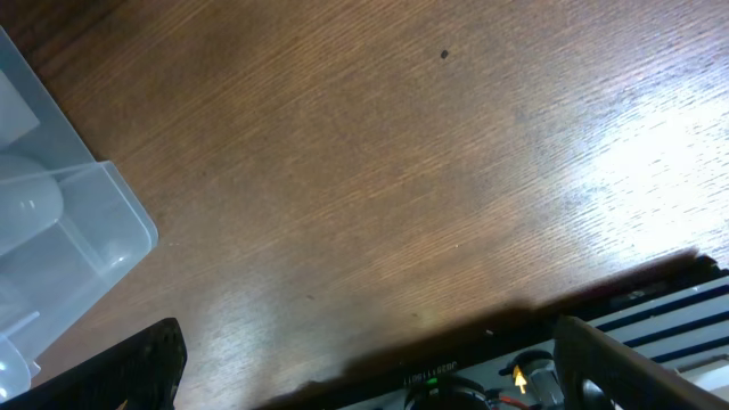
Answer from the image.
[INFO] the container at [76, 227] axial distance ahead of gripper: 7.3 inches
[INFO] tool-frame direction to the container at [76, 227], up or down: down
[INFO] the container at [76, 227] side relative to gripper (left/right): left
